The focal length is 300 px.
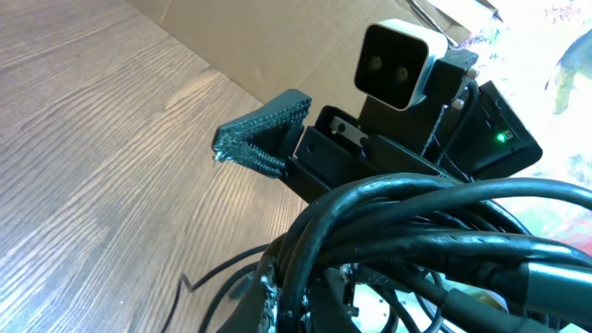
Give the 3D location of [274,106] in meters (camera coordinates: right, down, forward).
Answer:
(-0.014, -0.038, 0.191)

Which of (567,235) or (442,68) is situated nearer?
(442,68)

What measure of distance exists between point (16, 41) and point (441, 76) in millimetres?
679

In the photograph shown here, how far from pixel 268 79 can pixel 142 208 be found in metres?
0.489

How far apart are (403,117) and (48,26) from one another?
2.297ft

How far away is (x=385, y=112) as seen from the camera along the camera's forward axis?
0.204m

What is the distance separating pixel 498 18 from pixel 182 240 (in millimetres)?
797

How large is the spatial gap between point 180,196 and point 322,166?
0.393 meters

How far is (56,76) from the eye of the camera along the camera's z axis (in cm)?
51.9

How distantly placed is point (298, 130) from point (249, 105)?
0.637 metres

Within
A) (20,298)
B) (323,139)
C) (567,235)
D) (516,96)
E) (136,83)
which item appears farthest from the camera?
(567,235)

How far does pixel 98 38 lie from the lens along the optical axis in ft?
2.064

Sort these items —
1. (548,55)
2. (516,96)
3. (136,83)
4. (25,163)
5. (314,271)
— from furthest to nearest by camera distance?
(516,96), (548,55), (136,83), (25,163), (314,271)

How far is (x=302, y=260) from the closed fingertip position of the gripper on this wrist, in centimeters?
1.7

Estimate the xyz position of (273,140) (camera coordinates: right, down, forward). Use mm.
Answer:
(-16, -18, 205)

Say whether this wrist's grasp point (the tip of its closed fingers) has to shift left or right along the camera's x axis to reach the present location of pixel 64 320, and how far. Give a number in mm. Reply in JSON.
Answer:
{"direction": "left", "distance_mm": 272}

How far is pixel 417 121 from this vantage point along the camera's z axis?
19.0 cm

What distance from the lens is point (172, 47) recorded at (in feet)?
2.504

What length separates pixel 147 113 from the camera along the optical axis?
0.597m

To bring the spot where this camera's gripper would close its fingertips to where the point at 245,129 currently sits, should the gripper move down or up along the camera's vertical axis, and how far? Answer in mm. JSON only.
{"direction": "up", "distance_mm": 55}

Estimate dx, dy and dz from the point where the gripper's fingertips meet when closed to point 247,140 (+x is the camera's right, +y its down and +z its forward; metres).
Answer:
(-0.029, -0.050, 0.087)

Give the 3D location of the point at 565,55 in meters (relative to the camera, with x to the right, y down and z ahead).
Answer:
(0.621, -0.258, 0.688)

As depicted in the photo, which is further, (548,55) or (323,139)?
(548,55)

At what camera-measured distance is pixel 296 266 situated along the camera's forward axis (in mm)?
80

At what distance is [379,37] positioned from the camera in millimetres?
171

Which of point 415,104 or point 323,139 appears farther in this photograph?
point 323,139

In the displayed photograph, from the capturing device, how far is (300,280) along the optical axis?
8.0cm
